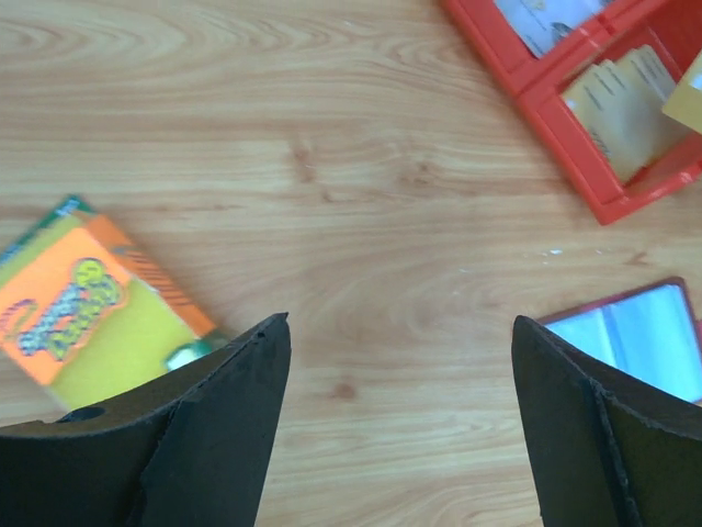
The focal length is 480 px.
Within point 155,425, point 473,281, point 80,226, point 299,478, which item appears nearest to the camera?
point 155,425

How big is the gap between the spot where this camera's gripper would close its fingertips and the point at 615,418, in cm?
8.1

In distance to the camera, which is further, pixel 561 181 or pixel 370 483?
pixel 561 181

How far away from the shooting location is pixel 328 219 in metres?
0.353

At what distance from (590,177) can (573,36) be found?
9.8 cm

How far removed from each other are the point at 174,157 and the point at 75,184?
0.219ft

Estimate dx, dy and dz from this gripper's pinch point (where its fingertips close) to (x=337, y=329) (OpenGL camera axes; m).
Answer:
(-0.025, -0.029, -0.197)

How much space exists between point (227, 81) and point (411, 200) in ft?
0.526

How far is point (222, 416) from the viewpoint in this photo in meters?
0.095

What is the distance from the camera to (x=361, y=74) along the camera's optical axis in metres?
0.368

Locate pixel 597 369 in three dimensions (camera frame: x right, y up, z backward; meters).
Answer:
(0.052, -0.022, -0.094)

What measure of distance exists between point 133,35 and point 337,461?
13.23 inches

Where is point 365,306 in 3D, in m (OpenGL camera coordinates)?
(0.012, -0.032, -0.349)

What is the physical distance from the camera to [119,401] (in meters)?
0.086

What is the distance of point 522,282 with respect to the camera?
0.360m

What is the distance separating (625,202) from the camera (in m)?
0.326

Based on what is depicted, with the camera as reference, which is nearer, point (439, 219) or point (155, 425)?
point (155, 425)

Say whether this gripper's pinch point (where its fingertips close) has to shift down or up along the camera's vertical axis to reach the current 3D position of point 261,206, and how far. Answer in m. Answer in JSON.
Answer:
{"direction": "up", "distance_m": 0.059}

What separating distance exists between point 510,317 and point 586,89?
20.0 centimetres

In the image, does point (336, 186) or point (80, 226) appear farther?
point (336, 186)

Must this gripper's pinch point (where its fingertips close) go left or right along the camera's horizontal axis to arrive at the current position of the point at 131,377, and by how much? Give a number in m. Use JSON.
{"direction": "left", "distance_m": 0.133}

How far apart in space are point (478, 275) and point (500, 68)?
15.5 cm

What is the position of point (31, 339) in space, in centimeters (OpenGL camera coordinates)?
(-16.6, -4.0, -26.5)

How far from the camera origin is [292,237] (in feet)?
1.148

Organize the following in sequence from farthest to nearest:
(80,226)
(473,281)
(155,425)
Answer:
1. (473,281)
2. (80,226)
3. (155,425)

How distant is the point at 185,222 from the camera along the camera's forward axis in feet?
1.132

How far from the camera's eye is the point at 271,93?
0.360 metres
